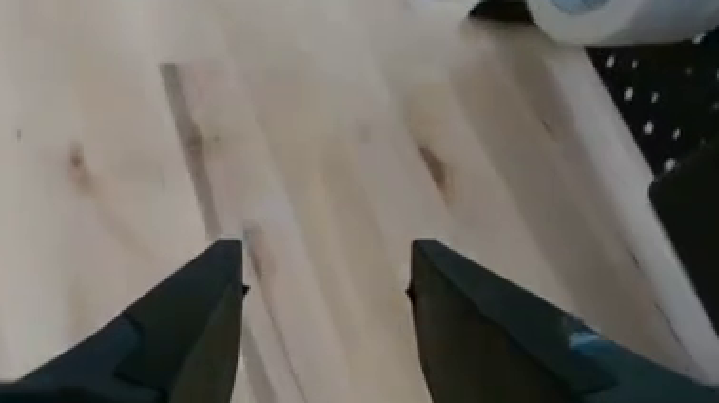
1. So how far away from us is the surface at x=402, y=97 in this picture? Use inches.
The surface at x=402, y=97 appears at a camera distance of 14.5 inches.
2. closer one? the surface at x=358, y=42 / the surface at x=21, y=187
Looking at the surface at x=358, y=42 and the surface at x=21, y=187, the camera sits closer to the surface at x=21, y=187.
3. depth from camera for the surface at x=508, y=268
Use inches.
The depth of the surface at x=508, y=268 is 13.3 inches.
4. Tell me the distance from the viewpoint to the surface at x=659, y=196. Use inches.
In this image, the depth of the surface at x=659, y=196 is roughly 11.5 inches.
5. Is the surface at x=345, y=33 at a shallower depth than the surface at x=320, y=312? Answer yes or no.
no
